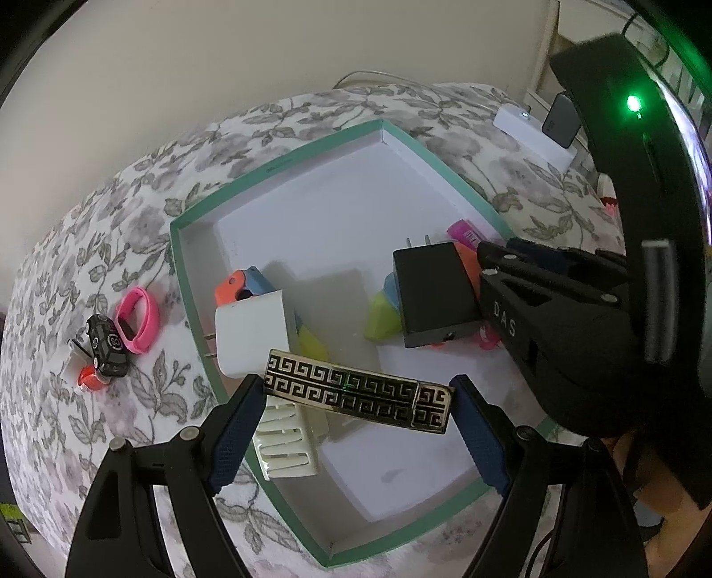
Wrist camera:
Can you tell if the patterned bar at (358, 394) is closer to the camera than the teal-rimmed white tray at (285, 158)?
Yes
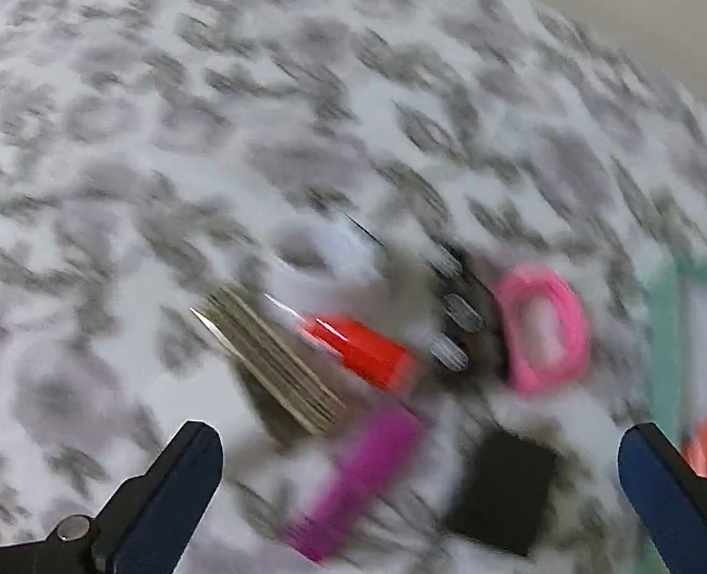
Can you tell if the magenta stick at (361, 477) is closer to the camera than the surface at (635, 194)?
Yes
